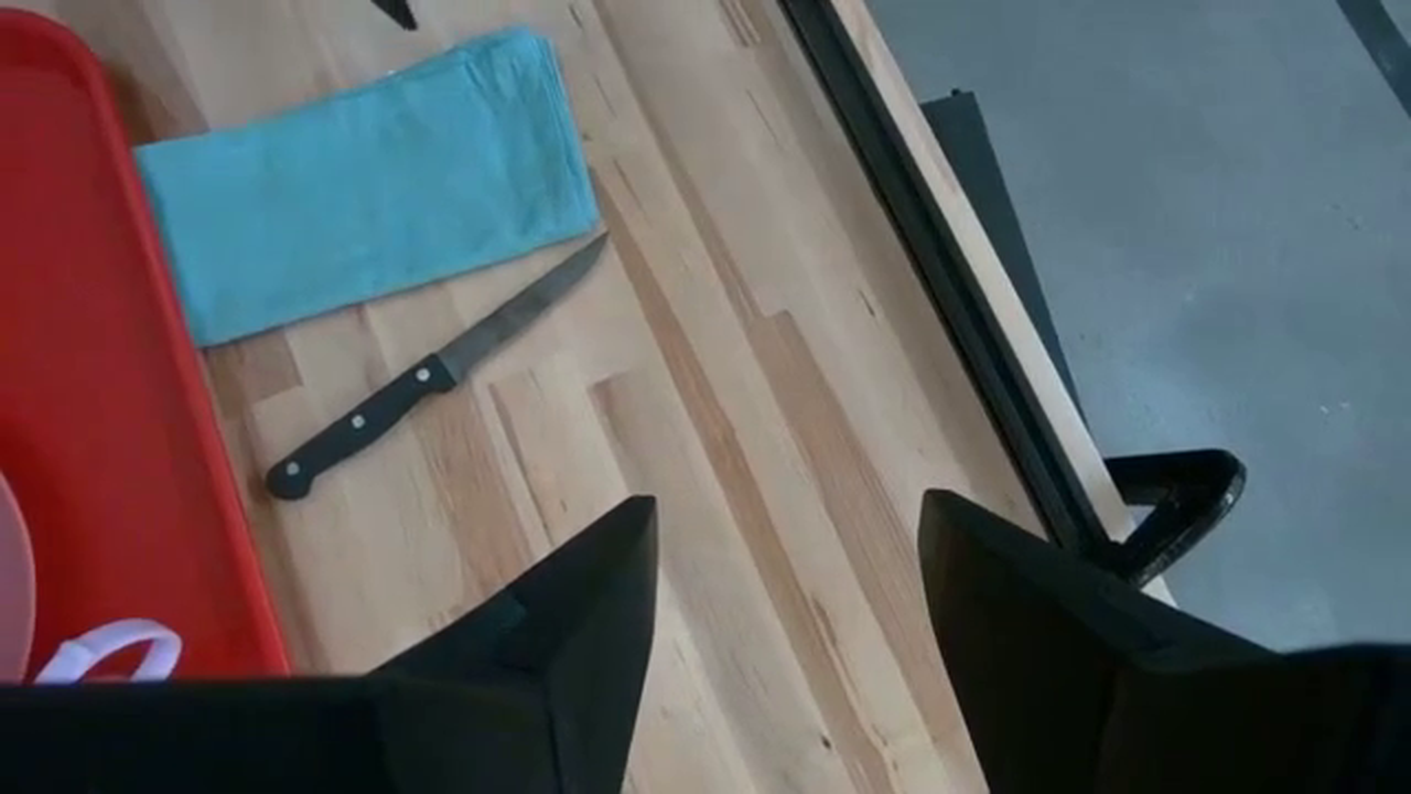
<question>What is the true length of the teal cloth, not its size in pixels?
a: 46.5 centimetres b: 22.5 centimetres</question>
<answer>b</answer>
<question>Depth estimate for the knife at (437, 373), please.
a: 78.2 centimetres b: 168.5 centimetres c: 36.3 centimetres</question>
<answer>c</answer>
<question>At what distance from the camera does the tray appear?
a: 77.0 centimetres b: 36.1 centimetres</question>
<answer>b</answer>
